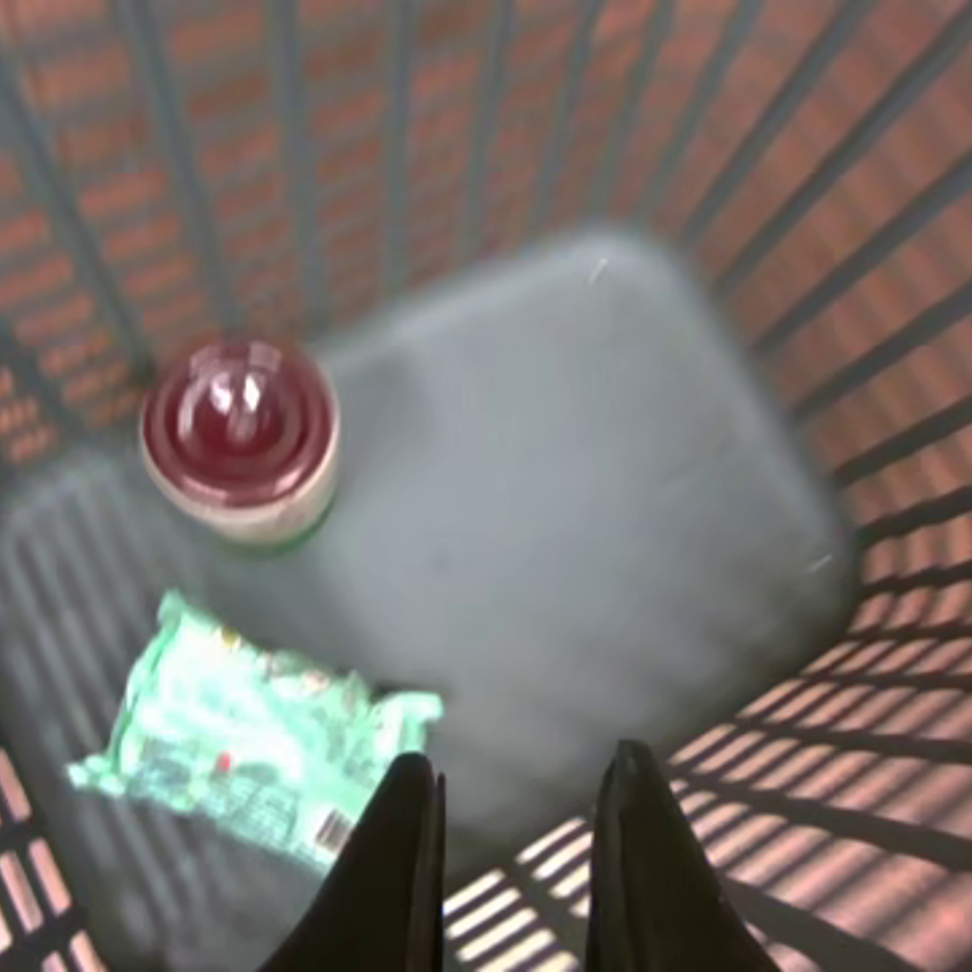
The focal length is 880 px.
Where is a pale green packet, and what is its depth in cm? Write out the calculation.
Location: (257, 738)
Endpoints: (222, 824), (290, 651)
Span in the image = √((290 - 222)² + (824 - 651)²) = 186 px
Actual span ≈ 6.7 cm
Depth = focal length × actual span / span in the image = 880 × 6.7 / 186 = 31.7 cm
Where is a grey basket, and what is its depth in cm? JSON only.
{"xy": [881, 265], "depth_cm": 33.2}
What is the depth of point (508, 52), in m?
0.29
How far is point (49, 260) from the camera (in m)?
0.27
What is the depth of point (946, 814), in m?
0.21
